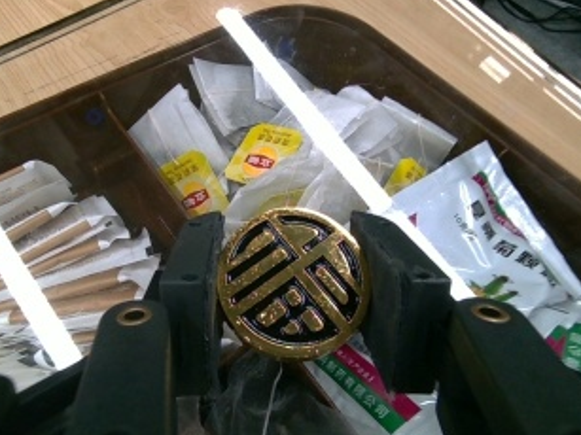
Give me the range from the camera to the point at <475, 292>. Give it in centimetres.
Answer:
Roughly 15.0 cm.
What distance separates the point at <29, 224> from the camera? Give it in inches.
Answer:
6.0 in, roughly.
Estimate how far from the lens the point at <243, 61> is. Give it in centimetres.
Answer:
About 20.9 cm from the camera.
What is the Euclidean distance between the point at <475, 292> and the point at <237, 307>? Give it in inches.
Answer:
I get 3.9 in.
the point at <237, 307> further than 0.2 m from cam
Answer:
No
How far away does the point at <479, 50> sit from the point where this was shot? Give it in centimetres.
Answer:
It's 31.0 cm away.
